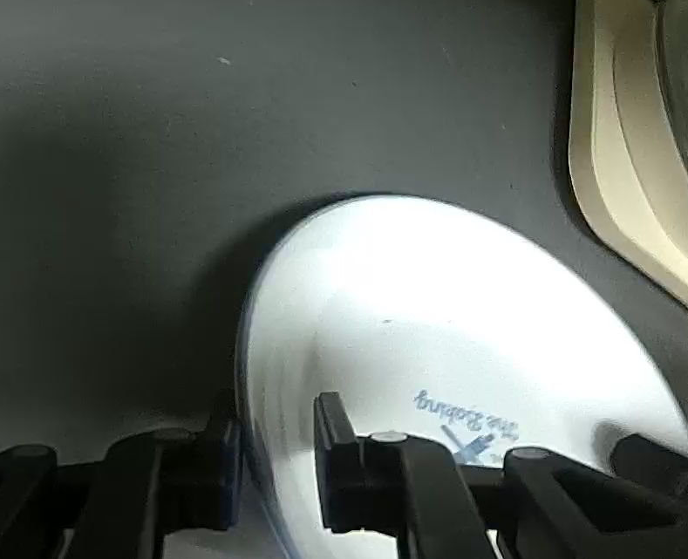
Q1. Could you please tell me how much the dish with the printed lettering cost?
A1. I'm sorry, but the photo can't show what the dish cost.

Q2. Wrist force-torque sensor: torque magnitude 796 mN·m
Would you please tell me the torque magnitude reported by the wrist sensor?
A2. The wrist sensor reports a torque magnitude of 796 mN·m.

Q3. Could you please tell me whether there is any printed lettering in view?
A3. Yes, there is some printed lettering in view.

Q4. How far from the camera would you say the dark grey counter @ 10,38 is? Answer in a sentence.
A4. It's 16.9 centimetres away.

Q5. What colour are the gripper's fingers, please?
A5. The gripper's fingers are black.

